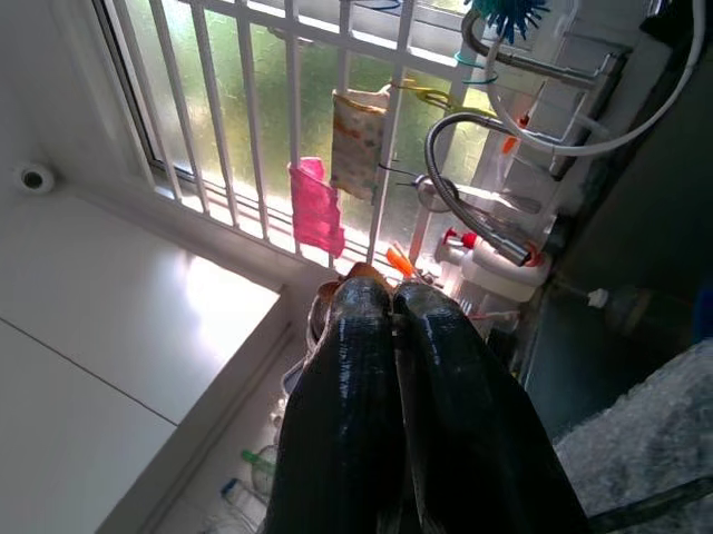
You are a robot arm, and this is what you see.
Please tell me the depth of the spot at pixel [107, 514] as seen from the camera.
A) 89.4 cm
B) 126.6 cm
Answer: A
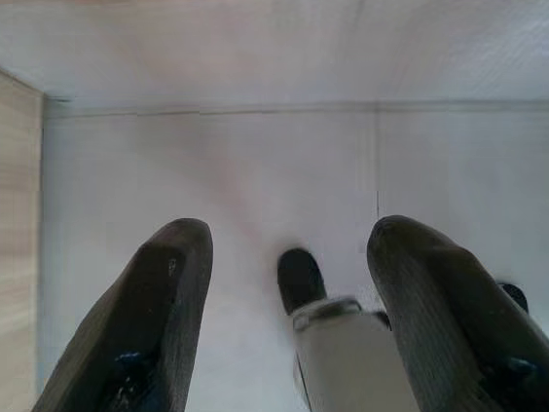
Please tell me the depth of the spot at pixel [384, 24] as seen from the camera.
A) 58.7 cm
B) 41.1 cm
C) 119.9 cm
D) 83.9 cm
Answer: B
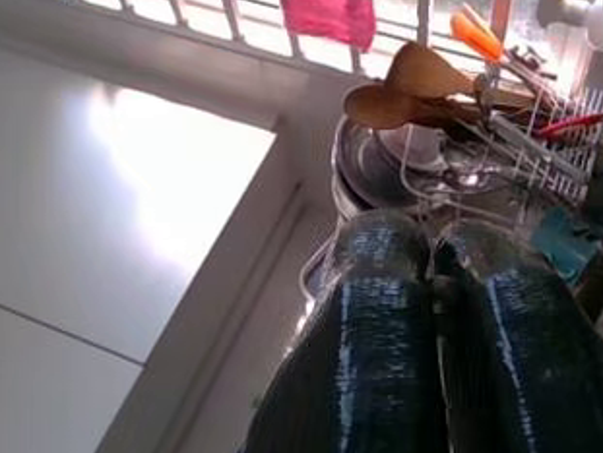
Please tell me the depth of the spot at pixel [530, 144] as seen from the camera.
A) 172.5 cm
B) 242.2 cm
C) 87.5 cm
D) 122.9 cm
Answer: C
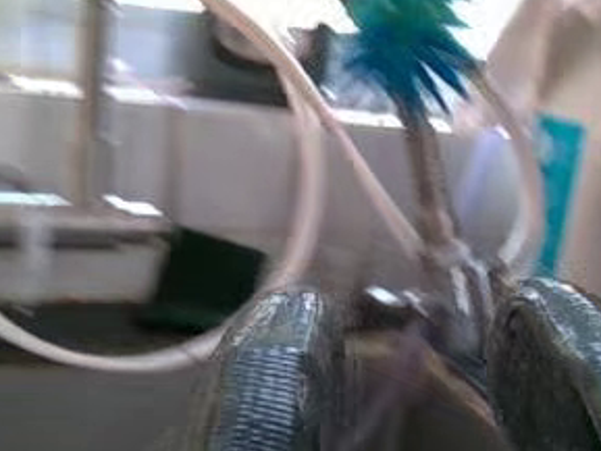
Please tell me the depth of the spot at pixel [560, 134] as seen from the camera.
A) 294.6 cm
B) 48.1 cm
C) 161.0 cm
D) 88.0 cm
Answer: B
